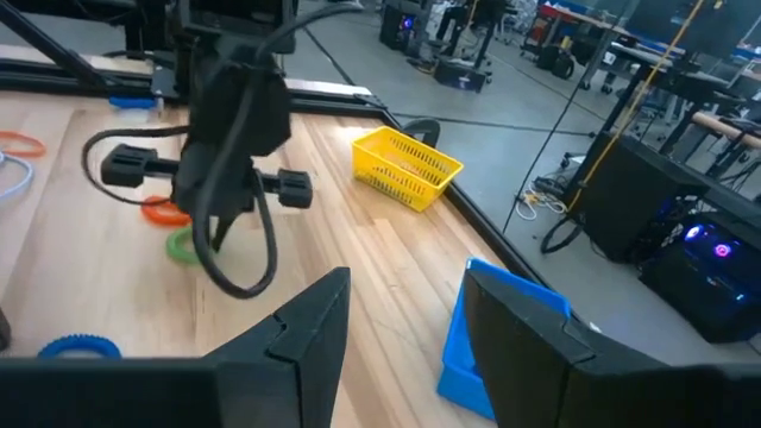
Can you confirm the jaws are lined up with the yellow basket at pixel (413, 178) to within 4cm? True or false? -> False
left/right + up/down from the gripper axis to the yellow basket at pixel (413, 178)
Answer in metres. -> The in-plane displacement from the gripper axis to the yellow basket at pixel (413, 178) amounts to 0.039m to the right and 0.086m down.
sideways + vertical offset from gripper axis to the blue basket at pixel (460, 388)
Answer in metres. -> In the gripper's own frame, pointing the fingers straight at the blue basket at pixel (460, 388) calls for a shift of 0.059m to the right and 0.192m down.
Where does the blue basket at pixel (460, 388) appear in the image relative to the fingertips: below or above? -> The blue basket at pixel (460, 388) appears below the fingertips in the image.
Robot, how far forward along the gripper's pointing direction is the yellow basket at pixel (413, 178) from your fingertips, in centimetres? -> In the gripper's forward direction, the gap from the tips to the yellow basket at pixel (413, 178) measures 43.2cm.
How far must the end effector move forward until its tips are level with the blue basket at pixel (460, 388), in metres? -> Projected onto the approach axis, the distance from the fingertips to the blue basket at pixel (460, 388) comes to 0.155m.
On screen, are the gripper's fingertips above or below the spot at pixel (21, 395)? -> In the image, the gripper's fingertips are above the spot at pixel (21, 395).
